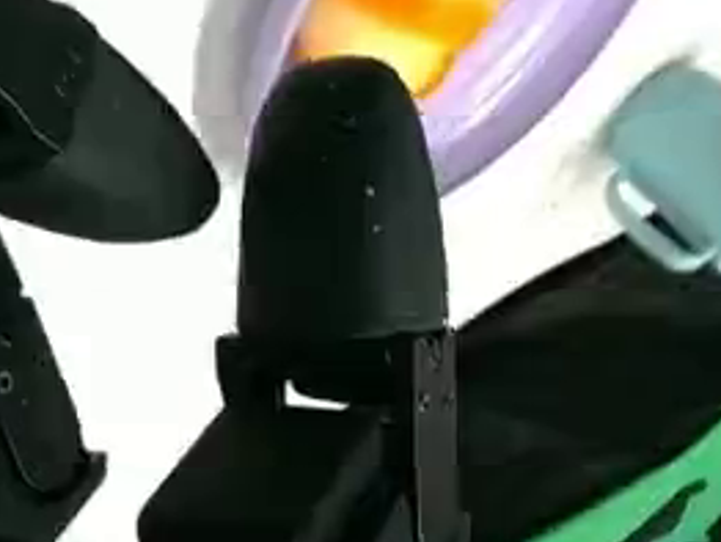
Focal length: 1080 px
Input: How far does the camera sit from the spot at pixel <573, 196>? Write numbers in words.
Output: sixty-four centimetres
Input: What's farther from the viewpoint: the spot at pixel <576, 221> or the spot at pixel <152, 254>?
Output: the spot at pixel <576, 221>
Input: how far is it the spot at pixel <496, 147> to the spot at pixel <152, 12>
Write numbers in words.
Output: nineteen centimetres
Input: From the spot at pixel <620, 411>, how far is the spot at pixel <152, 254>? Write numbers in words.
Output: sixty-six centimetres
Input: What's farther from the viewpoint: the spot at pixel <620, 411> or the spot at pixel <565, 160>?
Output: the spot at pixel <620, 411>
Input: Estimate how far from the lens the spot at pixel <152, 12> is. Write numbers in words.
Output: thirty-one centimetres
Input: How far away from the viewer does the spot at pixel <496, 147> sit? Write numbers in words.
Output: forty-six centimetres
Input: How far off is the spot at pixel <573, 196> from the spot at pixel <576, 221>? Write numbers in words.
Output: three centimetres
